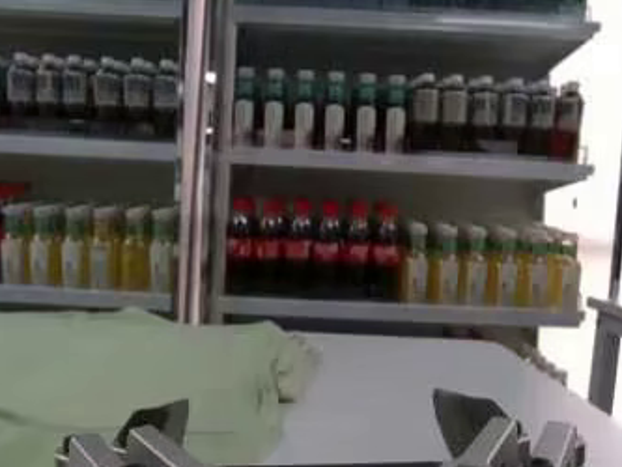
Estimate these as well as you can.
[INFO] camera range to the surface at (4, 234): 146.4cm
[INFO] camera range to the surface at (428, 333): 170.7cm
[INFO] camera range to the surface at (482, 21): 149.4cm
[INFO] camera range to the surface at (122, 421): 41.4cm
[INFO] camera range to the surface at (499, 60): 175.1cm
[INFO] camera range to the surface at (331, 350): 68.7cm
